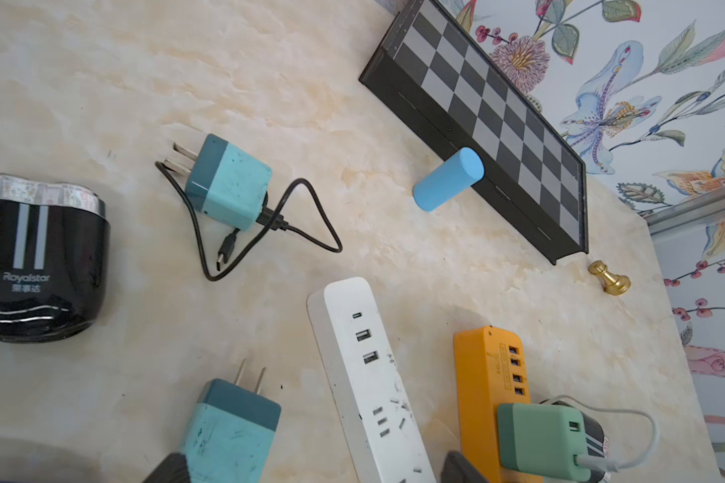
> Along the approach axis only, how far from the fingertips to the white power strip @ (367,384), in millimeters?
Roughly 101 millimeters ahead of the tips.
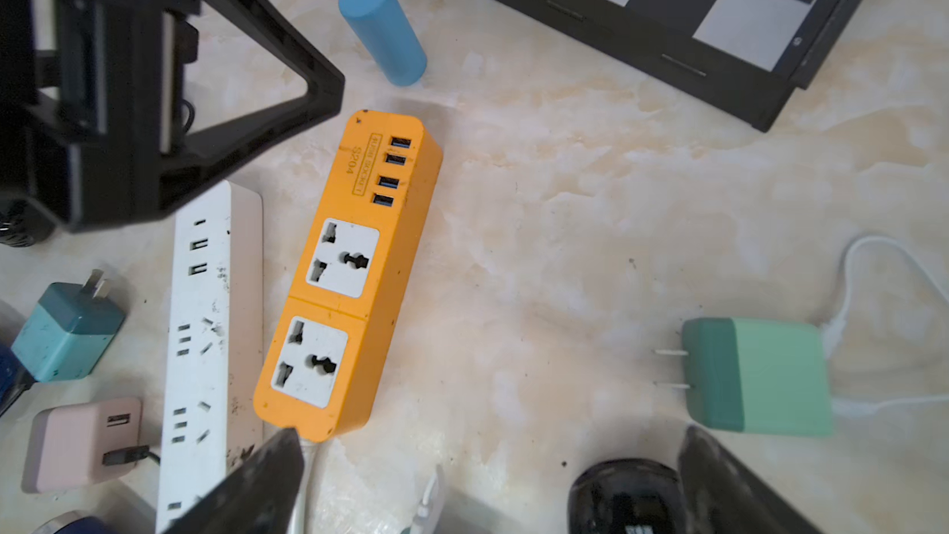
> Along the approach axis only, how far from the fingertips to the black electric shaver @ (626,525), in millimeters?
Roughly 23 millimeters ahead of the tips.
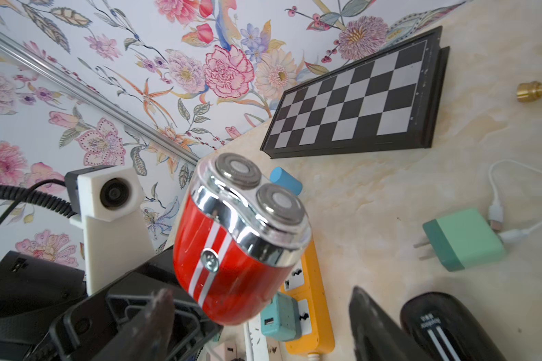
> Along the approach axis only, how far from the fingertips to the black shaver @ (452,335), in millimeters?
Roughly 47 millimeters ahead of the tips.
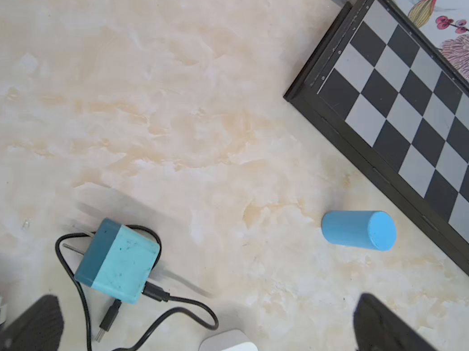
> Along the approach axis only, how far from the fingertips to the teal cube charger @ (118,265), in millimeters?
Roughly 84 millimeters ahead of the tips.
